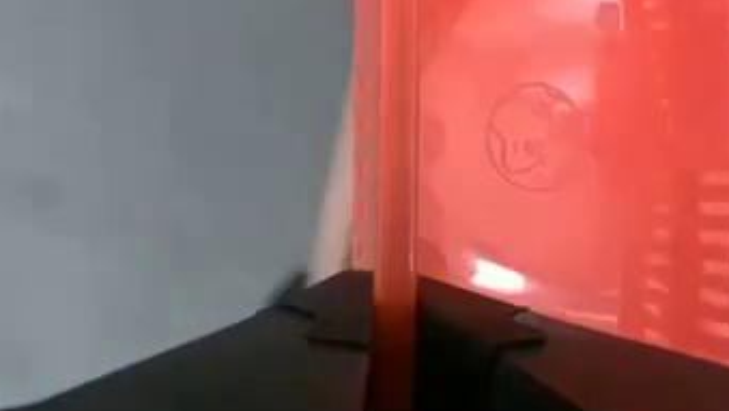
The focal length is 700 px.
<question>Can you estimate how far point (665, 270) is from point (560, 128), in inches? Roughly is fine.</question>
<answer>2 in</answer>
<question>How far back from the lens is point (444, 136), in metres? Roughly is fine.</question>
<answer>0.20 m</answer>
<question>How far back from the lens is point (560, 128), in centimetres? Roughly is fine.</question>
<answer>21 cm</answer>
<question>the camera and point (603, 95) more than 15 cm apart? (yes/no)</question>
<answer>yes</answer>
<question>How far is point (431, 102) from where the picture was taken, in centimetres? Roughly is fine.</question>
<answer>20 cm</answer>
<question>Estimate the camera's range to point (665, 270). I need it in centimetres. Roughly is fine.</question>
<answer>22 cm</answer>
